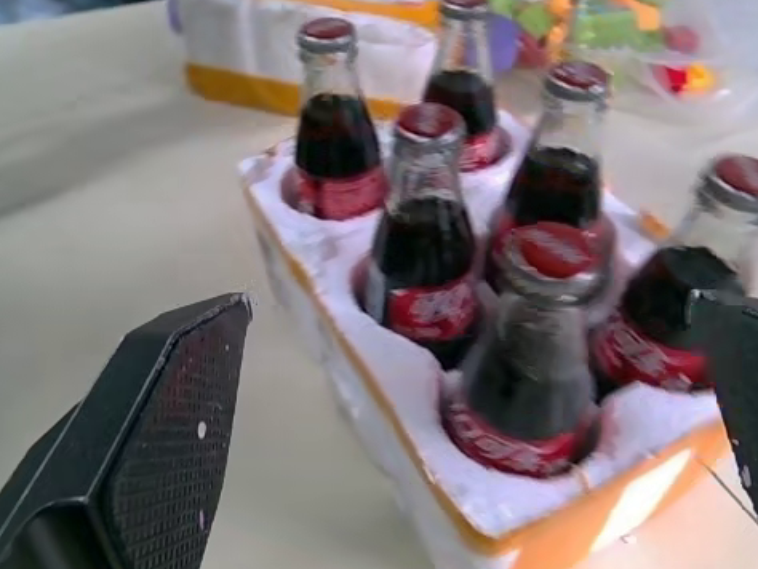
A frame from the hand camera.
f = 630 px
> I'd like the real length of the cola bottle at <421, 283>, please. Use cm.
10.2 cm.
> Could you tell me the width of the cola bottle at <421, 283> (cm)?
4.2 cm.
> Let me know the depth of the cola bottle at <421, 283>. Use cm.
26.6 cm.
